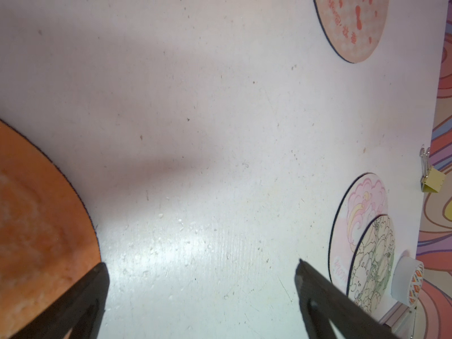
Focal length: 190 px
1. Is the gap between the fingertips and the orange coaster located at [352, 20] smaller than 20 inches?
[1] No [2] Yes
2
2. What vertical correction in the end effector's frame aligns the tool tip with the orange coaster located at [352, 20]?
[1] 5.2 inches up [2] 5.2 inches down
1
